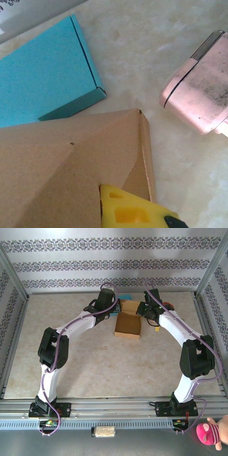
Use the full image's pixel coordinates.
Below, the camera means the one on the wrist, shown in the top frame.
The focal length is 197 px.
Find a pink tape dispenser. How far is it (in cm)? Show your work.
Pixel: (209, 90)
Opposite edges: (207, 39), (207, 133)
Apparent size = 133 - 39 = 94 px
Physical size ≈ 9.2 cm
Distance = focal length × physical size / apparent size = 197 × 9.2 / 94 = 19.3 cm
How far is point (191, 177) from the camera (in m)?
0.217
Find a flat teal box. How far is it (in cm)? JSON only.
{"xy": [35, 74], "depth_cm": 28.7}
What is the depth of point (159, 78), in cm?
25.2
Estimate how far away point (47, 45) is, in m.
0.289
